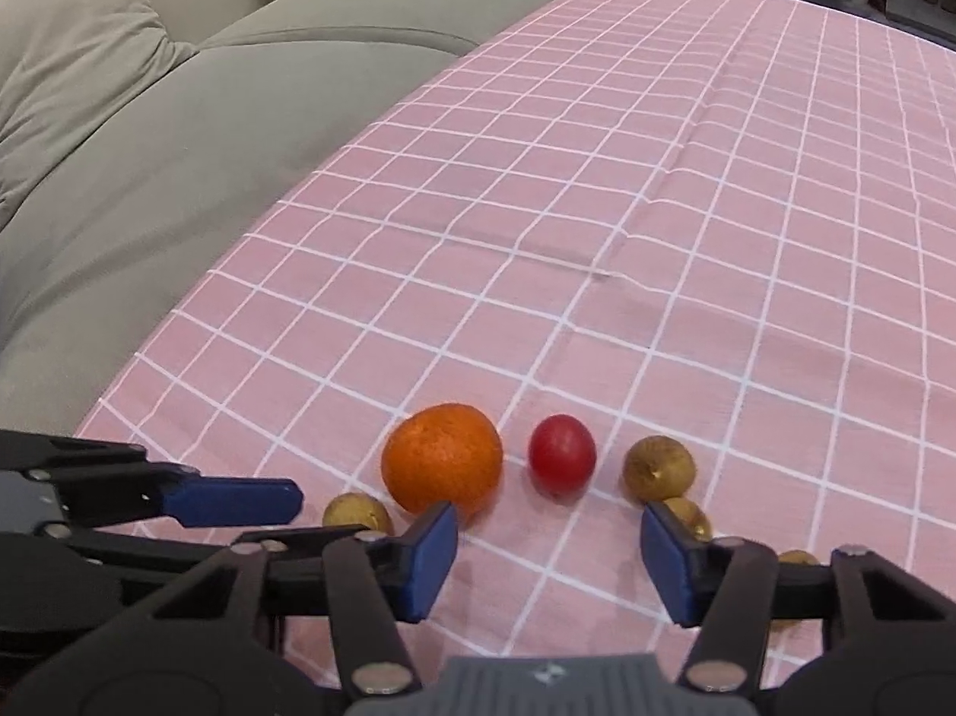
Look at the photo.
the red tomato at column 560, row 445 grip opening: 26mm
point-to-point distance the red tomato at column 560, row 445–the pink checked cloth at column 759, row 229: 200mm
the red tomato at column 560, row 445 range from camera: 215mm
